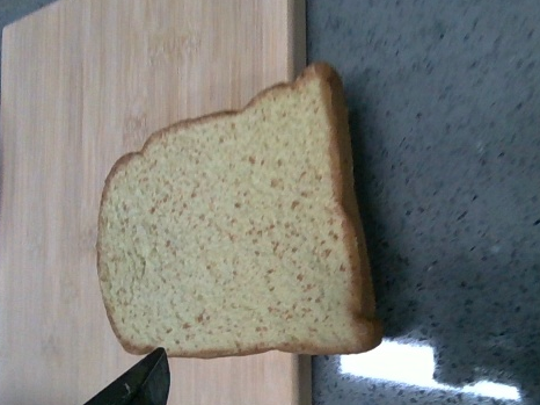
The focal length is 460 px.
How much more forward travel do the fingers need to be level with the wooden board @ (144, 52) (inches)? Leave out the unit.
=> 8.0
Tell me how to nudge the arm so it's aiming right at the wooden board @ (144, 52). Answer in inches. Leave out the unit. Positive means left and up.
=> [4.0, 1.6]
